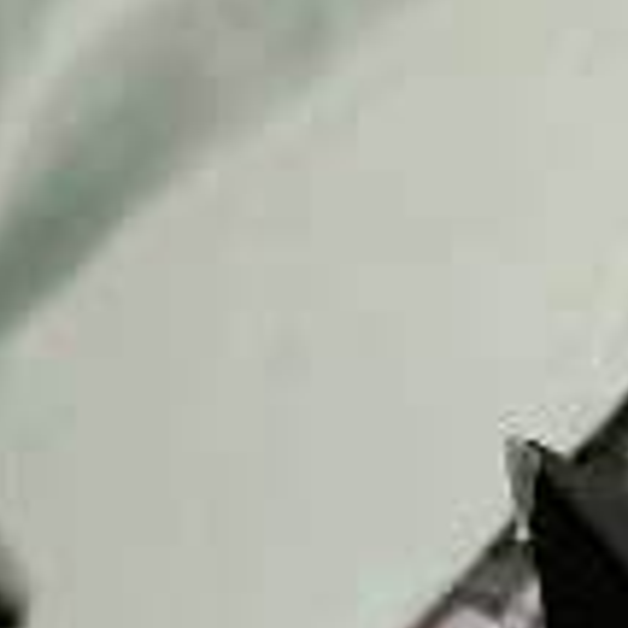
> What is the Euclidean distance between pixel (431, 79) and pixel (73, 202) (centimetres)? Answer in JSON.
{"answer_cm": 11.1}
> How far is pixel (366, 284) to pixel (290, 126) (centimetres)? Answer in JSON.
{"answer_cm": 7.0}
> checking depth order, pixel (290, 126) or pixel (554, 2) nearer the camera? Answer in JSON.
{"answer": "pixel (290, 126)"}
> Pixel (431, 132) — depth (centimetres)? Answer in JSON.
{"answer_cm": 31.9}
